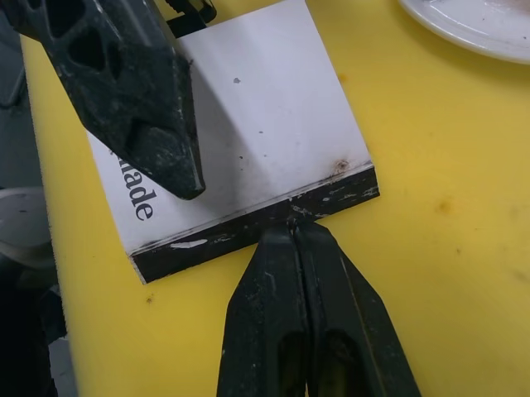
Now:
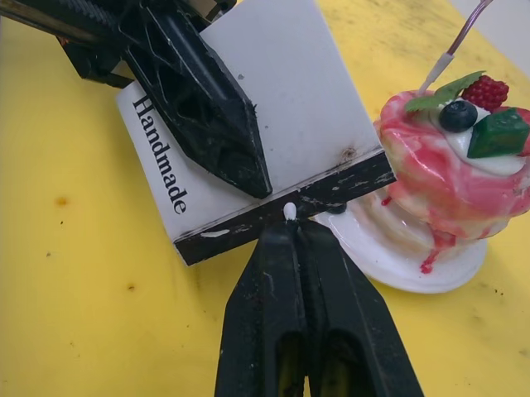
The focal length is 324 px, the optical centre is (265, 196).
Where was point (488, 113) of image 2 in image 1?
out of view
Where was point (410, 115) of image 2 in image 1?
out of view
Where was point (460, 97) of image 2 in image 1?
out of view
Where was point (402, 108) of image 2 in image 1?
out of view
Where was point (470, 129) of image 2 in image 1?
out of view
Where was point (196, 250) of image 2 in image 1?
moved
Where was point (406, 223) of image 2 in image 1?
out of view
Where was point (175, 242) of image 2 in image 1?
moved
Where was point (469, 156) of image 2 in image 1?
out of view
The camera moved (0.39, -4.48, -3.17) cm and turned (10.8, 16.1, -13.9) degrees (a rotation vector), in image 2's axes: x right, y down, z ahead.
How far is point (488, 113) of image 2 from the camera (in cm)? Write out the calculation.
Match in image 1: out of view, so can't triangulate
Depth: about 14.3 cm
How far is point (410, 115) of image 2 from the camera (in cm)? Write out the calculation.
Match in image 1: out of view, so can't triangulate
Depth: about 15.6 cm
